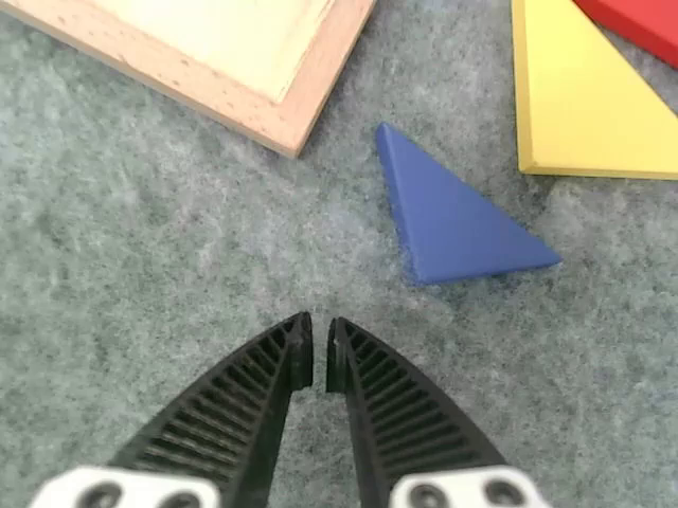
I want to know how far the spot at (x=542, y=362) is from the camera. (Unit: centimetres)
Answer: About 15.1 cm
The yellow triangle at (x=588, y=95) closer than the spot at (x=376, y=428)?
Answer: No
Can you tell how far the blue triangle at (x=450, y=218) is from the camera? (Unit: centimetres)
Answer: About 14.1 cm
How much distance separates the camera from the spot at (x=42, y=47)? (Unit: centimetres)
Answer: About 13.5 cm
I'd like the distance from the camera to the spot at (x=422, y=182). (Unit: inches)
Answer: About 5.5 in
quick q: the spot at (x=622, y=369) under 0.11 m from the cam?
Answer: No
